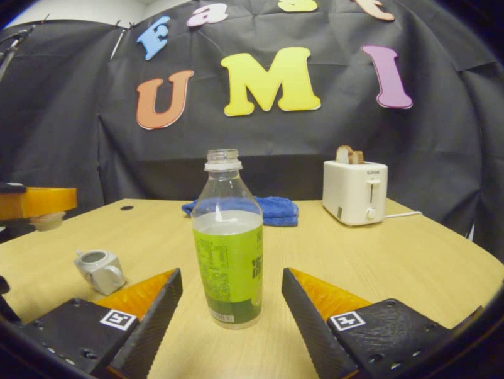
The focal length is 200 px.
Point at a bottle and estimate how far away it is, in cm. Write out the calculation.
Location: (226, 213)
Edges: (195, 243), (261, 234)
Apparent size = sqrt((261 - 195)**2 + (243 - 234)**2) = 67 px
Actual size ~ 5.3 cm
Distance from the camera = focal length * actual size / apparent size = 200 * 5.3 / 67 = 15.8 cm
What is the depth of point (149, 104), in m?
0.799
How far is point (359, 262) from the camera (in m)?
0.265
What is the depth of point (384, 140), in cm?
52.2
